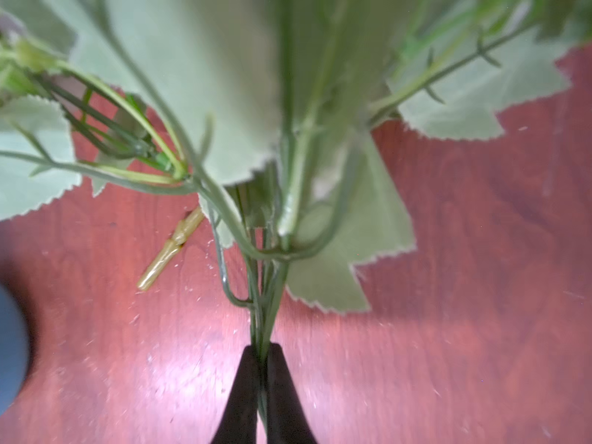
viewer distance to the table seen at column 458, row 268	13.6 cm
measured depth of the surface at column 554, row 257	13.5 cm
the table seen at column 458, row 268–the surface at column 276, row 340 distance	10.0 cm
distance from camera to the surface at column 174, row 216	13.8 cm
